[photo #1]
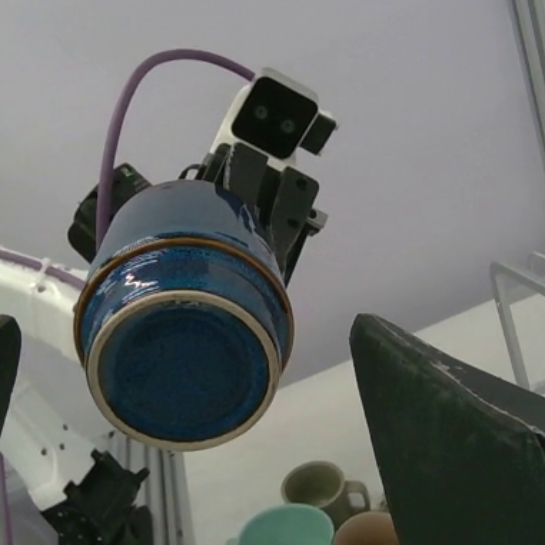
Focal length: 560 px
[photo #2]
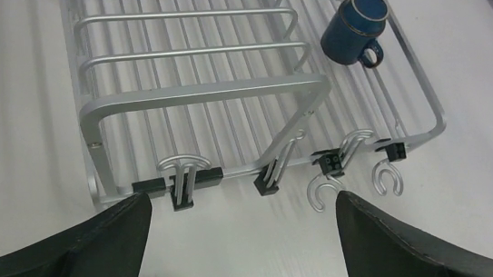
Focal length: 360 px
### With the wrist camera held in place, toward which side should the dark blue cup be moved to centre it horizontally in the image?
Left.

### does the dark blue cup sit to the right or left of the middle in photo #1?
Left.

